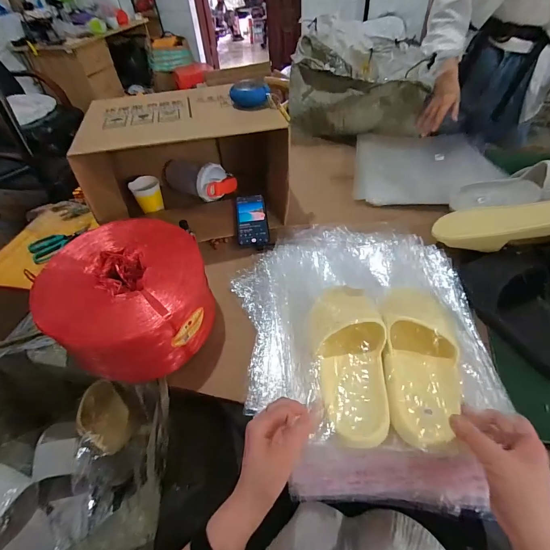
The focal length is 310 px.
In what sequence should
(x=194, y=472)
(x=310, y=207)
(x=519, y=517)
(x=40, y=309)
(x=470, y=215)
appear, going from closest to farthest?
1. (x=519, y=517)
2. (x=40, y=309)
3. (x=194, y=472)
4. (x=470, y=215)
5. (x=310, y=207)

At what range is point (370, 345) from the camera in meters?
0.430

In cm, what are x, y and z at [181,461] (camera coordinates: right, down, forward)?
(-16.7, 33.6, 55.4)

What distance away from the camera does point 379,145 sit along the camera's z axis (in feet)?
3.303

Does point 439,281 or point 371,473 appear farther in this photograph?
point 439,281

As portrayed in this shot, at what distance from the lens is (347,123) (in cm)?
108.4

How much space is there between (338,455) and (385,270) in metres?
0.350

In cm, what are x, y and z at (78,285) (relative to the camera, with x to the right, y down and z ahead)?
(-32.4, 1.8, 50.7)

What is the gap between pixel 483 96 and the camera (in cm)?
97.4

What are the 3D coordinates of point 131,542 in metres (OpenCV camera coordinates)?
(-0.213, 0.398, 0.457)

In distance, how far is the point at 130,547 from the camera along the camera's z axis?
1.489 feet

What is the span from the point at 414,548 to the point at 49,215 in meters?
1.066

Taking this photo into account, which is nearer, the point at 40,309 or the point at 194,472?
the point at 40,309

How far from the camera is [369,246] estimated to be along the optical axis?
0.645 meters

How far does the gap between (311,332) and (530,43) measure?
103.5 centimetres

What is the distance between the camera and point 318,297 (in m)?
0.547

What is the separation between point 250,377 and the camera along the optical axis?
1.612ft

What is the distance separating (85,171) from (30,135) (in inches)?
83.11

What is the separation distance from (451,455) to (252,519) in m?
0.254

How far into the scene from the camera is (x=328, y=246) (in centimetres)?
65.9

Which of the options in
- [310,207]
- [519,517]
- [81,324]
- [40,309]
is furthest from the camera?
[310,207]

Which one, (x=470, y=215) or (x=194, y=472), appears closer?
(x=194, y=472)

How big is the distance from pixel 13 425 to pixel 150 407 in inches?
17.50
